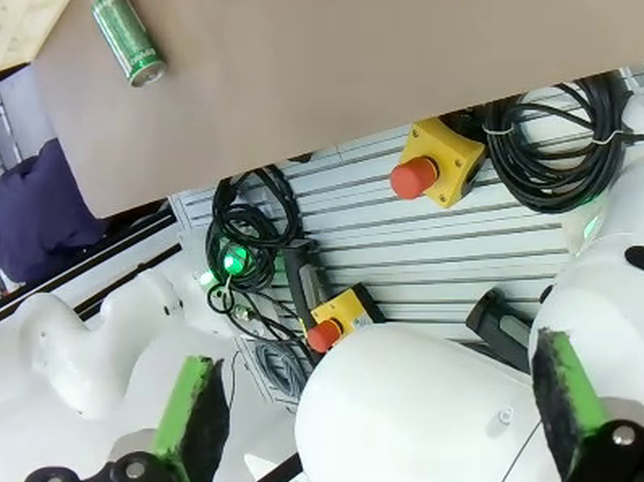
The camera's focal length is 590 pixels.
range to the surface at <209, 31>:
63 cm.
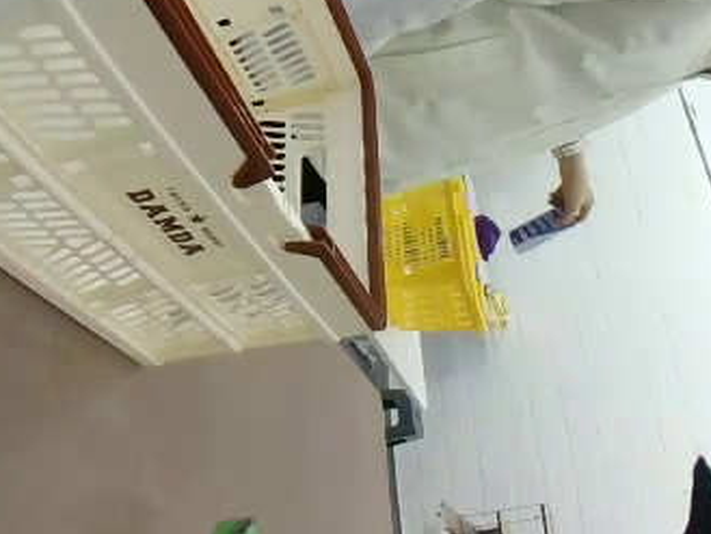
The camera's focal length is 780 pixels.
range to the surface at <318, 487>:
99 cm.
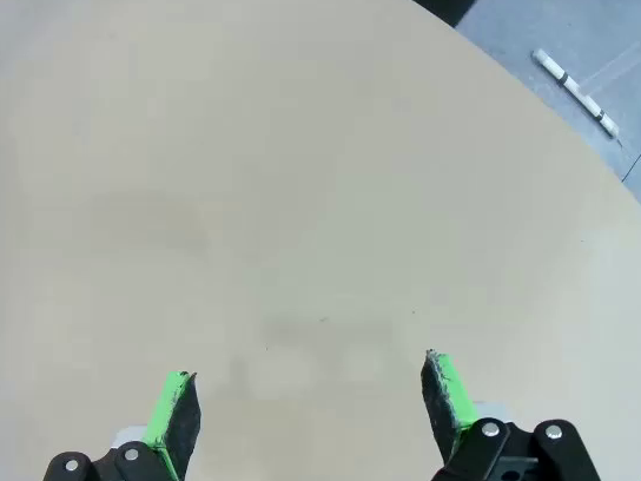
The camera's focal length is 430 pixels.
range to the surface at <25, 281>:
24 cm.
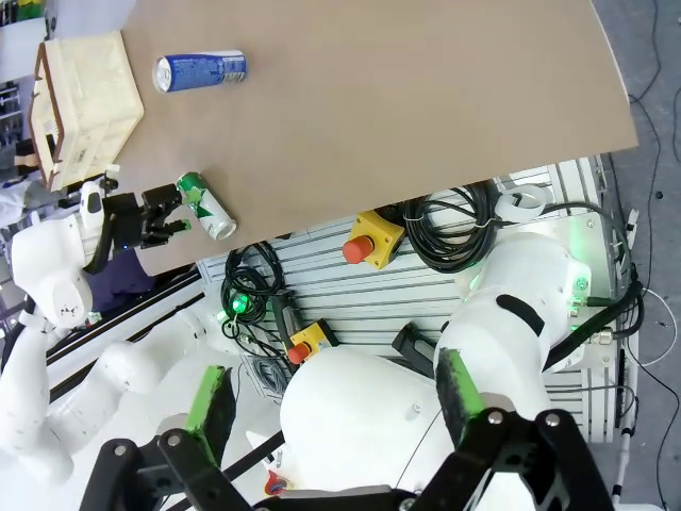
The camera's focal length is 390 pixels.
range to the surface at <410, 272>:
66 cm.
